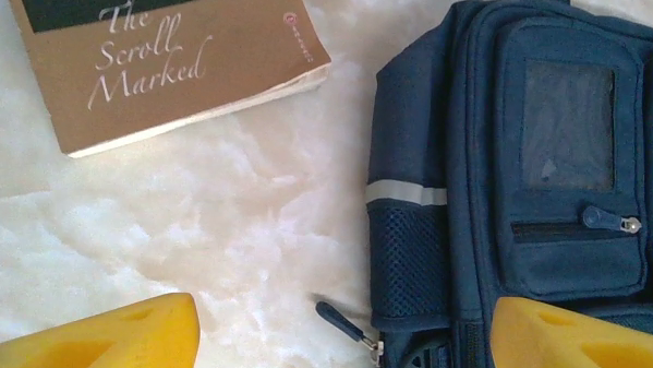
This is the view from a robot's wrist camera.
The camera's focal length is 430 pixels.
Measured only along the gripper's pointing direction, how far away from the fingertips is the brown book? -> Approximately 173 millimetres
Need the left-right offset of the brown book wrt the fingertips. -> Left by 109 millimetres
